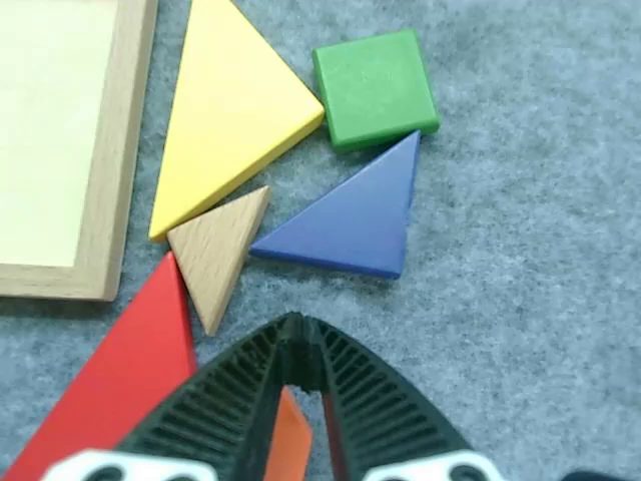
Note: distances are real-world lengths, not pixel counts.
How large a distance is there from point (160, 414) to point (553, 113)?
0.148m

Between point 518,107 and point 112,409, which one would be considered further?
point 518,107

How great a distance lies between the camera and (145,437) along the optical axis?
0.259 ft

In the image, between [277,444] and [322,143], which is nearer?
[277,444]

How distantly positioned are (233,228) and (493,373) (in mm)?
90

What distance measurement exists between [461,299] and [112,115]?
0.125 metres

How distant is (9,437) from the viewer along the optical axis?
0.132 metres

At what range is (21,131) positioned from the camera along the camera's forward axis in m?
0.148

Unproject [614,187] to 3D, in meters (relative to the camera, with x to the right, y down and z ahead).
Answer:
(0.092, -0.017, 0.149)

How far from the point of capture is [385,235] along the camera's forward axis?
0.135 meters

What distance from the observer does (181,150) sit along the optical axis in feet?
0.460

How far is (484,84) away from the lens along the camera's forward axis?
15.6cm

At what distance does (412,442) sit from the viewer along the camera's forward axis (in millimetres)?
83

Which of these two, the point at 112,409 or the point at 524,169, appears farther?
the point at 524,169

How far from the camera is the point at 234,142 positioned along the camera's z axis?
5.55 inches

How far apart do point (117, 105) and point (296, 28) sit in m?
0.066

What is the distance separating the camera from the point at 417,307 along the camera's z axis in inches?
5.55

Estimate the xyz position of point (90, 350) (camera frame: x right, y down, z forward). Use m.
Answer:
(-0.073, 0.033, 0.137)

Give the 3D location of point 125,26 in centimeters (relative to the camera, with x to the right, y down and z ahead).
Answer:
(-6.9, -7.1, 15.1)

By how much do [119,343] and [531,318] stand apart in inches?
4.84

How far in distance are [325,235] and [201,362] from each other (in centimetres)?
5.4
